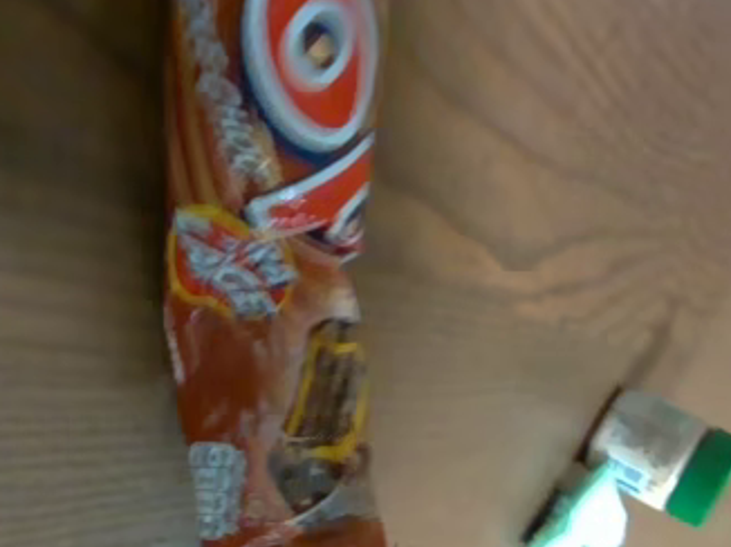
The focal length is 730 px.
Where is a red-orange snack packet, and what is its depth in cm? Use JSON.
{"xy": [272, 66], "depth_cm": 10.8}
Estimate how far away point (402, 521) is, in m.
0.31
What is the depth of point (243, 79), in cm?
10.8
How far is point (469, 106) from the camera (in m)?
0.20
